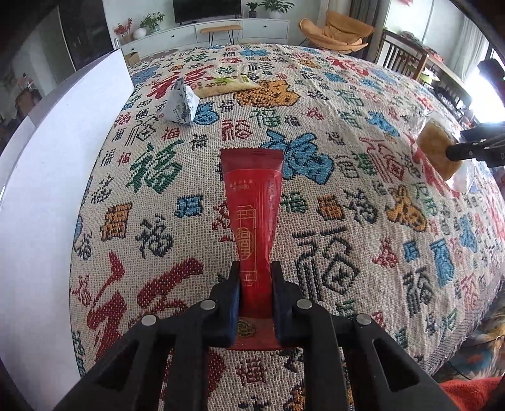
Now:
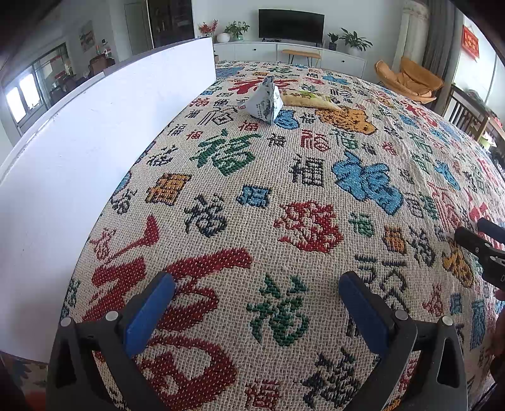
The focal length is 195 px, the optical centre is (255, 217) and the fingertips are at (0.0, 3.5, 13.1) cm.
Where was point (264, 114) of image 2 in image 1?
[182, 117]
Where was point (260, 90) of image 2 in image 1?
[173, 94]
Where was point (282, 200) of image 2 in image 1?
[215, 202]
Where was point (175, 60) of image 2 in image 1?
[93, 86]
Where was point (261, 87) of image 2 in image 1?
[174, 91]
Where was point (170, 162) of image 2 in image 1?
[110, 194]
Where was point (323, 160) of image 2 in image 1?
[246, 148]
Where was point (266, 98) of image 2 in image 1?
[181, 102]
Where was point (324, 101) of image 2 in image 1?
[241, 83]
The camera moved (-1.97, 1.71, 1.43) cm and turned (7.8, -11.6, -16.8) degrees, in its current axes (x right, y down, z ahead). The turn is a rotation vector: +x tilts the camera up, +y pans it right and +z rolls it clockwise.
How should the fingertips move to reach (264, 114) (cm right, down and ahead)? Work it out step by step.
Same point in image 1: (182, 117)
Lens distortion: too large to triangulate
Estimated depth ≈ 19.6 cm
Right of the camera ≈ 1.1 cm
Down from the camera ≈ -11.6 cm
Offset = (right, down, depth) - fingertips = (1.1, -11.6, 19.6) - (0.0, 3.5, 13.1) = (1.1, -15.1, 6.5) cm
Would closing now pinch that exact spot? no
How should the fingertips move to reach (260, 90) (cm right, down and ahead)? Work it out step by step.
Same point in image 1: (173, 94)
Lens distortion: too large to triangulate
Estimated depth ≈ 18.5 cm
Right of the camera ≈ 0.5 cm
Down from the camera ≈ -14.2 cm
Offset = (right, down, depth) - fingertips = (0.5, -14.2, 18.5) - (0.0, 3.5, 13.1) = (0.5, -17.7, 5.4) cm
Would closing now pinch that exact spot? no
